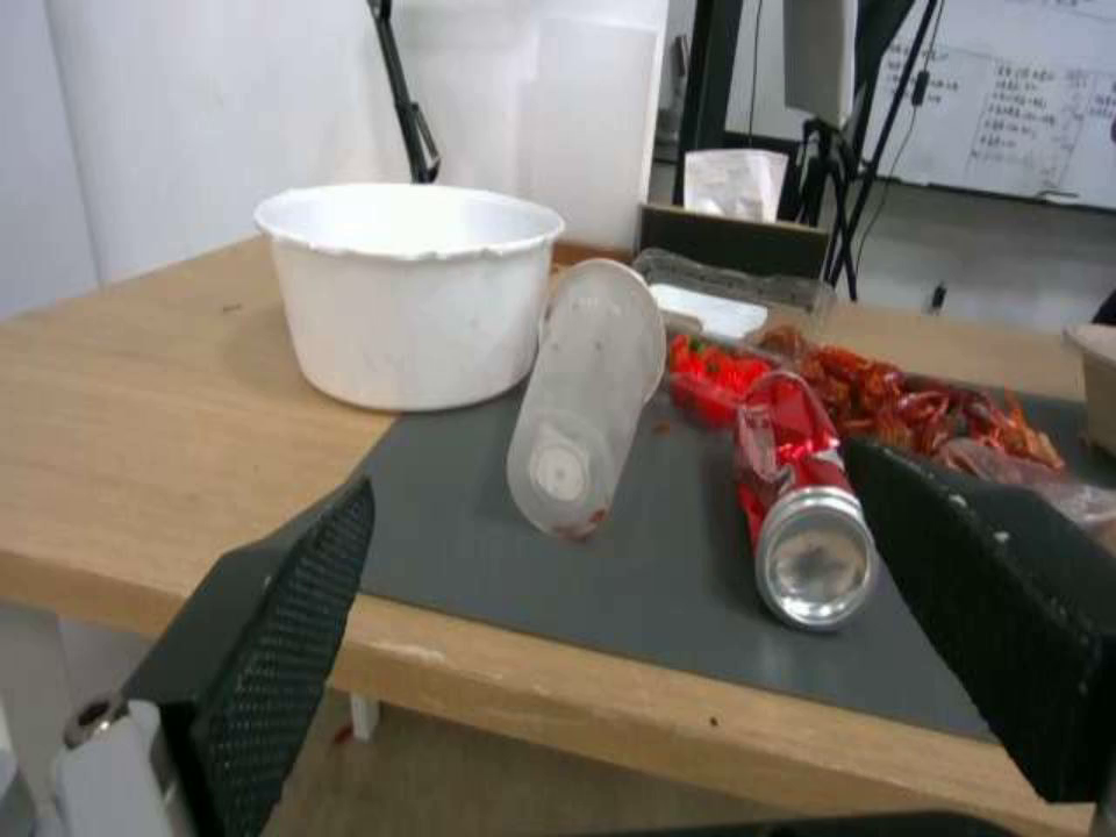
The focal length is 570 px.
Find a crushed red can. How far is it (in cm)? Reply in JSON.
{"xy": [812, 538], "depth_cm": 25.0}
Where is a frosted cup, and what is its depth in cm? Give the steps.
Location: (602, 338)
Opposite edges: (529, 383), (640, 412)
Span in pixels = √((640 − 529)² + (412 − 383)²) = 115 px
Real span ≈ 6.7 cm
Depth = focal length × real span / span in pixels = 570 × 6.7 / 115 = 33.2 cm
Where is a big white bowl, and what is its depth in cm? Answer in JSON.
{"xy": [413, 286], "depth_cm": 35.0}
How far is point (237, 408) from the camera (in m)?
0.384
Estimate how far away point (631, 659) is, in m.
0.243
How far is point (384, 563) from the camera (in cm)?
27.5
